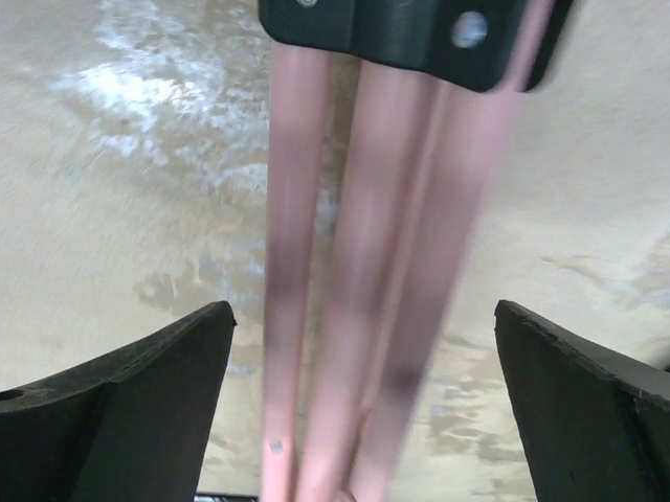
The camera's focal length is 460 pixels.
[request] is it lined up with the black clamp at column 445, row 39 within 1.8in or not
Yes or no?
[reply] No
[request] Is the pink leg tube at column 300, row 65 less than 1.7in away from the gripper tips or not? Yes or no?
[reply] No
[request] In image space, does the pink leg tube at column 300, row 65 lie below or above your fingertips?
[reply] Above
